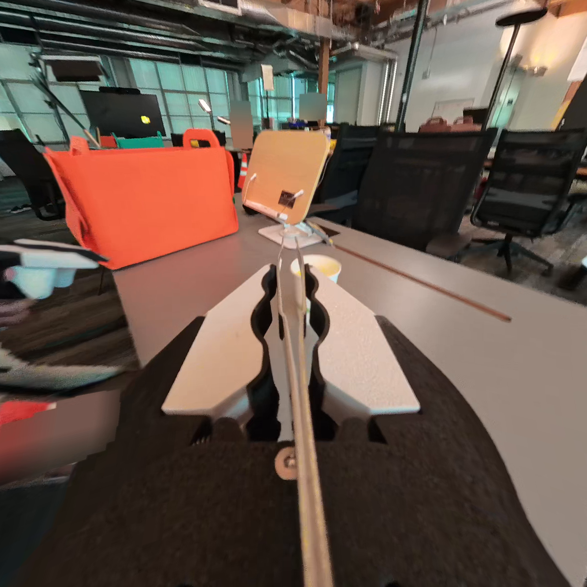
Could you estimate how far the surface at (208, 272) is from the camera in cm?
approximately 65.3 cm

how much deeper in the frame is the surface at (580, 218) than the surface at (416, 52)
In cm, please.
approximately 170.3 cm

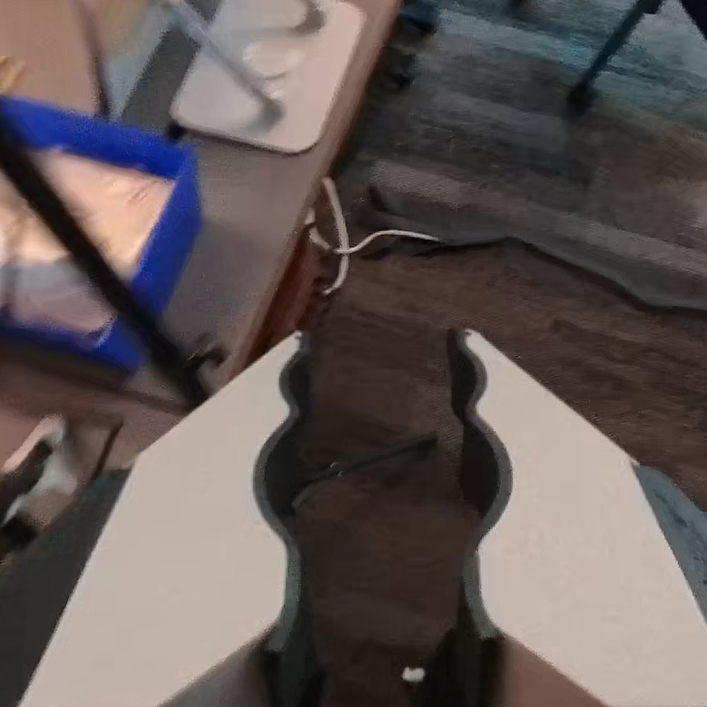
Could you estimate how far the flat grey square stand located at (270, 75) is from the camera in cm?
approximately 77.9 cm

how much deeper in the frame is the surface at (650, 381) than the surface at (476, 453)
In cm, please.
approximately 124.2 cm

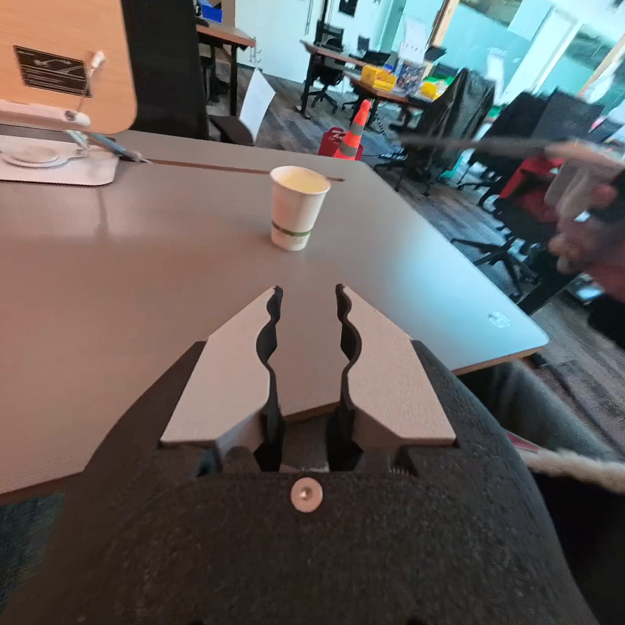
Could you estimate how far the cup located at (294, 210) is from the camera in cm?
approximately 39.7 cm

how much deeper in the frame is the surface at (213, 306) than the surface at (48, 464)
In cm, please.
approximately 13.9 cm

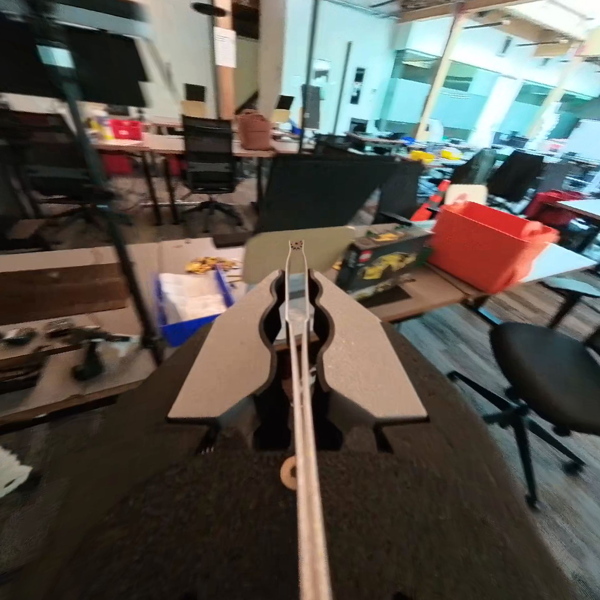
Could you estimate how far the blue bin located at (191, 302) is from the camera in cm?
approximately 80.7 cm

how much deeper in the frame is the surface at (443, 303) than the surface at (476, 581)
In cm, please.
approximately 104.5 cm

